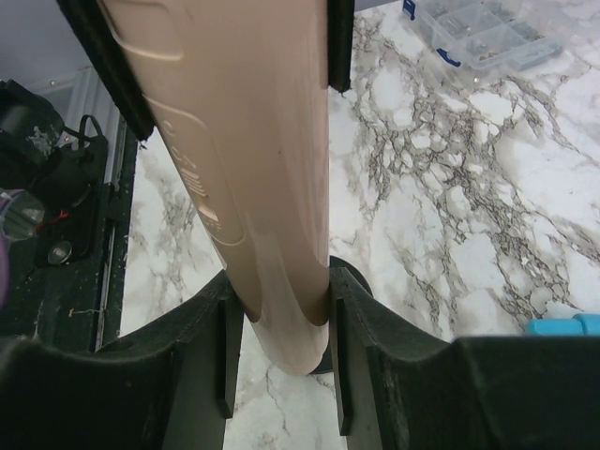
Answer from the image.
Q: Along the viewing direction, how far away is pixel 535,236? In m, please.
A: about 0.345 m
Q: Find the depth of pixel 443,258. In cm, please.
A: about 35.0 cm
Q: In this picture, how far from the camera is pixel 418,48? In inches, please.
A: about 20.1 in
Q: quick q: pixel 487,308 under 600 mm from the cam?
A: yes
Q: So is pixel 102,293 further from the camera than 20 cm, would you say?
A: yes
